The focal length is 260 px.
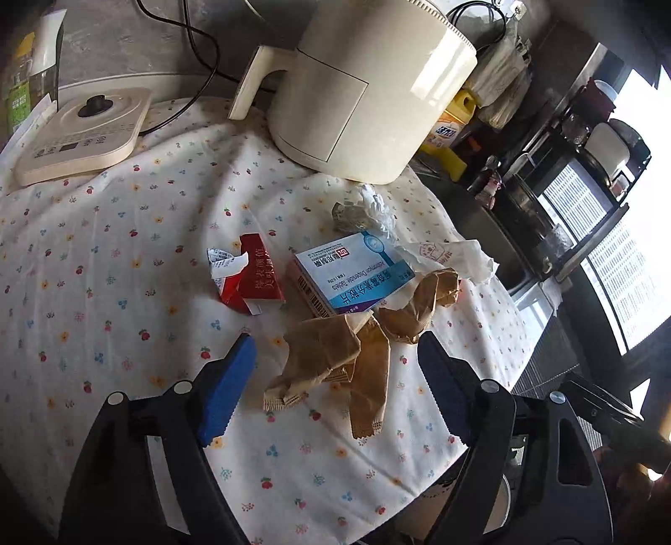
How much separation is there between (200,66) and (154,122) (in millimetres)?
148

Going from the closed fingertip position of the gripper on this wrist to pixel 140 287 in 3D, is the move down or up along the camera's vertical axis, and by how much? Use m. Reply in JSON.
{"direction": "up", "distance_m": 0.022}

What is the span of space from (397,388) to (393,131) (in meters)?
0.277

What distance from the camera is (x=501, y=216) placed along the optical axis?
59.5 centimetres

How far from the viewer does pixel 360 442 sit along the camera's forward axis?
14.5cm

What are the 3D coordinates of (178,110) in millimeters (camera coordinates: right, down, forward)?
(-223, -226, 266)

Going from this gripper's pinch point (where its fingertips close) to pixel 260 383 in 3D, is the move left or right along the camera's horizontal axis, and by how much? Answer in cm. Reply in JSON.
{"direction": "left", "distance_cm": 4.6}

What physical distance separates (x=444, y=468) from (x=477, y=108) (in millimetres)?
779

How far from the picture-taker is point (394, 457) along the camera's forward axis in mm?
144

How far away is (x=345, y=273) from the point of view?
0.200m

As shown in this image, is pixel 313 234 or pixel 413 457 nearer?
pixel 413 457

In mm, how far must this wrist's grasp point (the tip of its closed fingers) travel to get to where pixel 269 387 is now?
53

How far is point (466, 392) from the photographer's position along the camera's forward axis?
6.8 centimetres

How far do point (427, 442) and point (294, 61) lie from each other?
16.40 inches

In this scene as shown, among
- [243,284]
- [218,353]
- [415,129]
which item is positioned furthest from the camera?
[415,129]

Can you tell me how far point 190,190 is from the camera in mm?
210

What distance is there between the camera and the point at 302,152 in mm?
286

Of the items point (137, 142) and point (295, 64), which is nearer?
point (137, 142)

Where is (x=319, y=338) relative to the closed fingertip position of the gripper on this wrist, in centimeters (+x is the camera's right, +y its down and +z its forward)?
(-0.8, 0.4, 0.8)

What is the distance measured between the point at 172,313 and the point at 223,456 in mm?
95

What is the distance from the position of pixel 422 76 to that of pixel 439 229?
8.22 inches

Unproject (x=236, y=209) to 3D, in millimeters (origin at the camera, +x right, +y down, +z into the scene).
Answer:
(-90, -54, 218)

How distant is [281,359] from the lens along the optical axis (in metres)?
0.161

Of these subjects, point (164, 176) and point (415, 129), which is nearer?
point (164, 176)

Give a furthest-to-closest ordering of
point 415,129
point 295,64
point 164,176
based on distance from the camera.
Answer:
point 415,129 > point 295,64 > point 164,176

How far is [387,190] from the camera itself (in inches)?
14.67

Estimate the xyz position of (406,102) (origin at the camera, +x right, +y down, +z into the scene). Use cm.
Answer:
(8.2, -18.9, 24.3)
